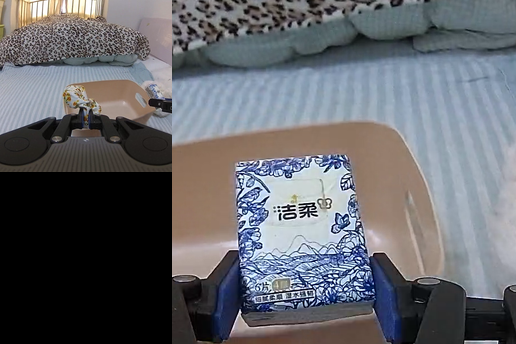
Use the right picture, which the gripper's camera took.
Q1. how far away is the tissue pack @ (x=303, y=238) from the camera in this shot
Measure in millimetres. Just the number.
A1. 135

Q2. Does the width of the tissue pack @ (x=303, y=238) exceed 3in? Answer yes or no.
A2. No

